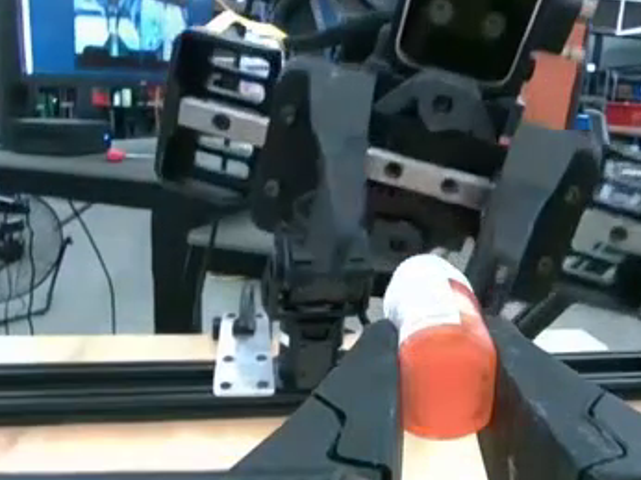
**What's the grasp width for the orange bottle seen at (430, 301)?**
0.014 meters

